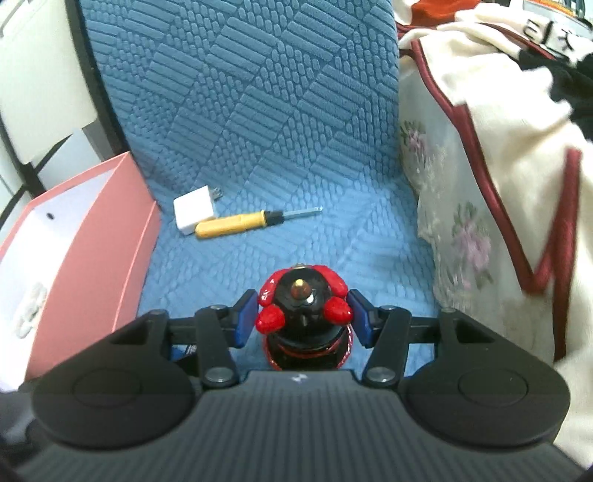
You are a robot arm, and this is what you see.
Prompt: What is the distance between the plug seen at 195,211 and the screwdriver seen at 237,223, measured point to point? Tell me briefly.
Response: Estimated: 6.5 cm.

Prompt: Tell me how far into the scene the box seen at 93,237 sits, measured from the camera. Tell me briefly.
Response: Depth: 23.2 cm.

Prompt: Which sits in front relative to the camera, the plug seen at 195,211 or the spot at 471,55? Answer in a sentence.
Response: The nearer one is the spot at 471,55.

Prompt: Depth of the screwdriver seen at 237,223 from the viewer? Tell me briefly.
Response: Looks like 33.5 cm.

Prompt: I need to know which is nearer the camera, the spot at 262,63 or the spot at 301,311. Answer in a sentence.
Response: The spot at 301,311 is closer to the camera.

